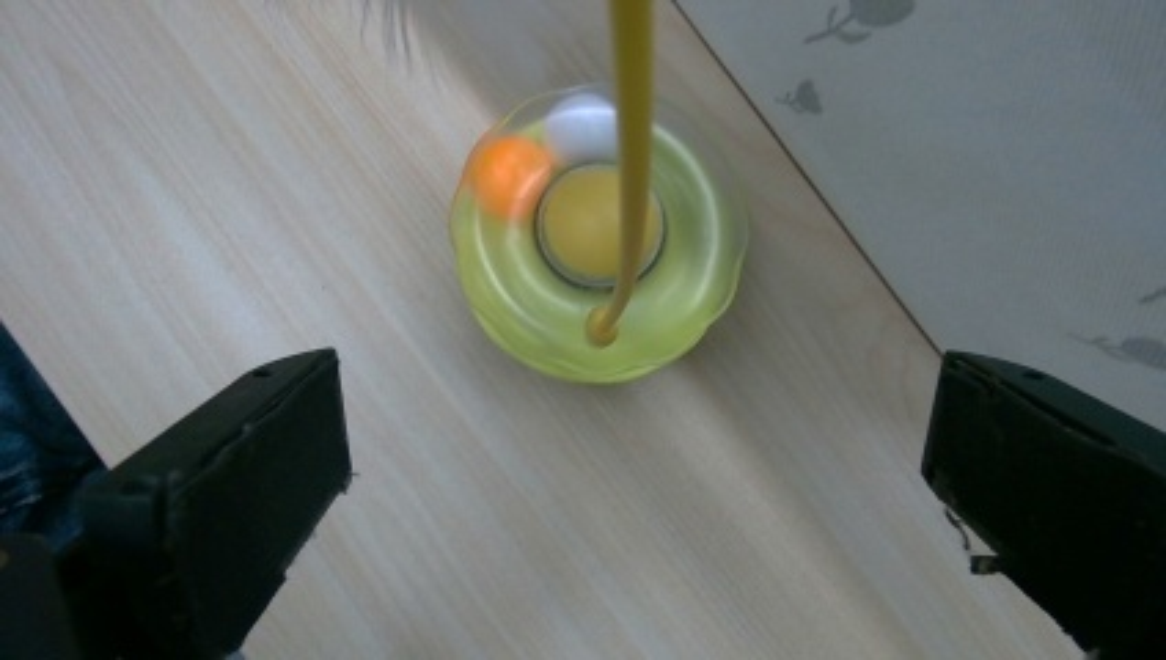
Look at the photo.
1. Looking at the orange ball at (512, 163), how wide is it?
Something like 2.4 centimetres.
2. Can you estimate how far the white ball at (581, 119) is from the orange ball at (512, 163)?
Roughly 2.4 centimetres.
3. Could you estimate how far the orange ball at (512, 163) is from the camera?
Looks like 17.6 centimetres.
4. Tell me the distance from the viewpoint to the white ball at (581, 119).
I'd say 17.7 centimetres.
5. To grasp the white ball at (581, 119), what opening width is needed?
2.1 centimetres, roughly.
